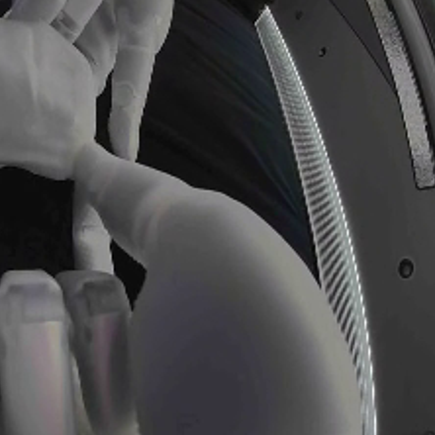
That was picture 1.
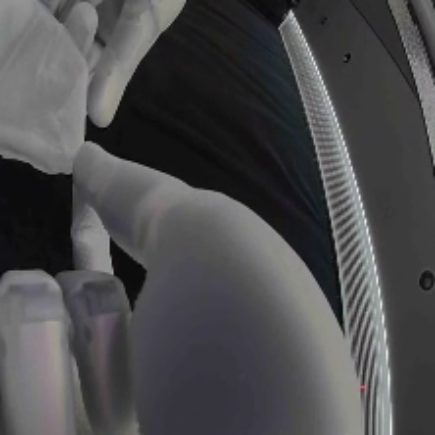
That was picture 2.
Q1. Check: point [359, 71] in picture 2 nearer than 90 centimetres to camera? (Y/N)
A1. N

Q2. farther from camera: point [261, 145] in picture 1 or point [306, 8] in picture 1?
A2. point [306, 8] in picture 1

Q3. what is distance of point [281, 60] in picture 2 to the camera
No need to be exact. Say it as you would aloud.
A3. two hundred twenty-two centimetres

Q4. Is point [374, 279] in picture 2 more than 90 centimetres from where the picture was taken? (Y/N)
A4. Y

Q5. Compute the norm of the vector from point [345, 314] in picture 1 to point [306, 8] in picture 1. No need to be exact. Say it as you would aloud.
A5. two hundred twenty-four centimetres

